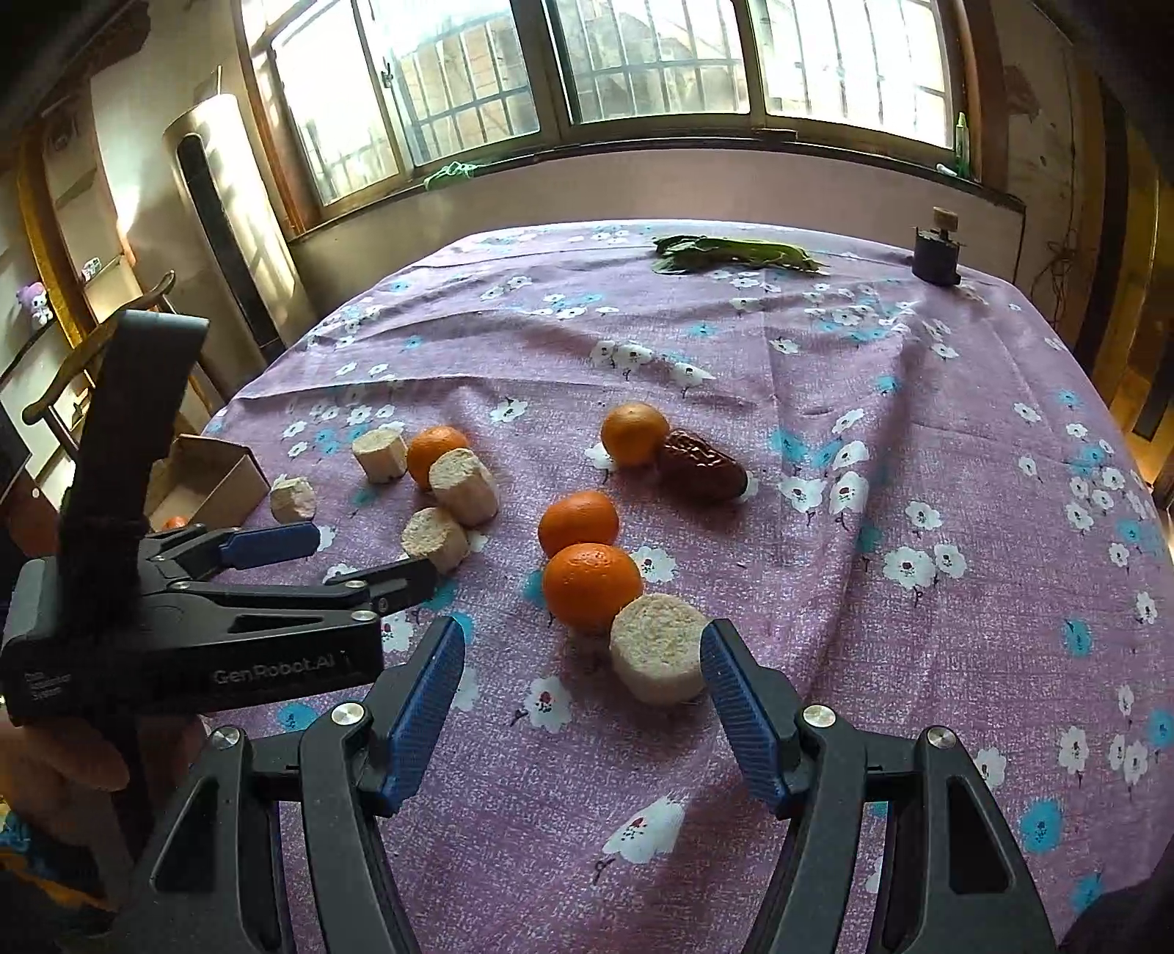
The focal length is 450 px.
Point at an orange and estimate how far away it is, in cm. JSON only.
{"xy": [580, 518], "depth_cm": 17.7}
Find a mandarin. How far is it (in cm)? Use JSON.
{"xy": [434, 442], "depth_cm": 22.9}
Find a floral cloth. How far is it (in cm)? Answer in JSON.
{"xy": [943, 541], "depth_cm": 15.9}
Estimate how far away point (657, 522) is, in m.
0.202
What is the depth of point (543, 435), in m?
0.258
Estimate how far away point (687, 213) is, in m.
1.026
